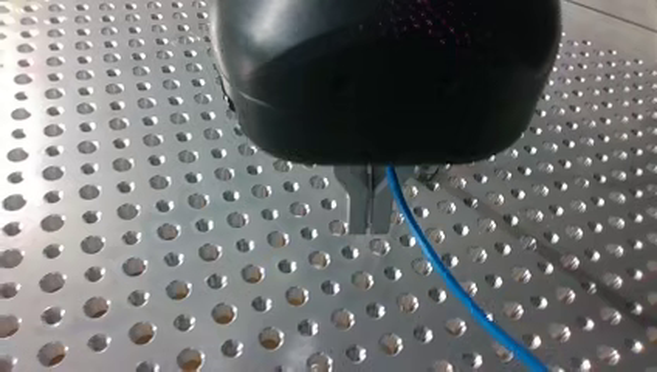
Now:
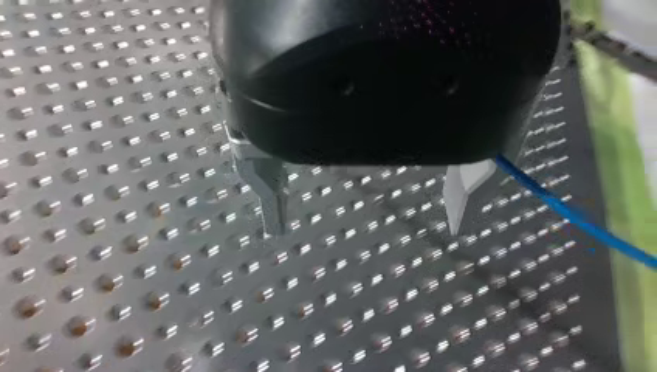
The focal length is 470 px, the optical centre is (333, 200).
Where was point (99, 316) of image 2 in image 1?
[208, 353]
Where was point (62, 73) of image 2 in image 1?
[199, 103]
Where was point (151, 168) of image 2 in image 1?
[274, 196]
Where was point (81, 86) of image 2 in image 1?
[215, 115]
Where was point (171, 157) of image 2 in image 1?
[295, 186]
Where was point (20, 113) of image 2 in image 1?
[157, 139]
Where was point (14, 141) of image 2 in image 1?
[148, 165]
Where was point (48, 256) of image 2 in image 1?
[165, 281]
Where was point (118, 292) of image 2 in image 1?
[230, 327]
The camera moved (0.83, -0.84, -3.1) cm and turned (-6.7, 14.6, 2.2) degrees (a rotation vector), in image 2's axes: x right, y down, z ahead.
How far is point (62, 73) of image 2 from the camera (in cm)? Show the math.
Match in image 1: (199, 103)
Lens distortion: small
Corrected for the turn = (199, 103) rotated by (6.7, -14.6, -2.2) degrees = (43, 37)
Shift in y = 37 - 73 = -36 px
Pixels from centre = 37 - 200 = -163 px
Depth = (focal length * move down - pixels from centre * move ahead) / shift = (470 * (-0.84) - (-163) * (-3.1)) / (-36) = (-394.8 - 505.3) / (-36) = -900.1 / (-36) = 25.0 cm
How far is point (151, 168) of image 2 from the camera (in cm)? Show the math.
Match in image 1: (274, 196)
Lens distortion: small
Corrected for the turn = (274, 196) rotated by (6.7, -14.6, -2.2) degrees = (143, 143)
Shift in y = 143 - 168 = -25 px
Pixels from centre = 143 - 200 = -57 px
Depth = (focal length * move down - pixels from centre * move ahead) / shift = (470 * (-0.84) - (-57) * (-3.1)) / (-25) = (-394.8 - 176.7) / (-25) = -571.5 / (-25) = 22.9 cm
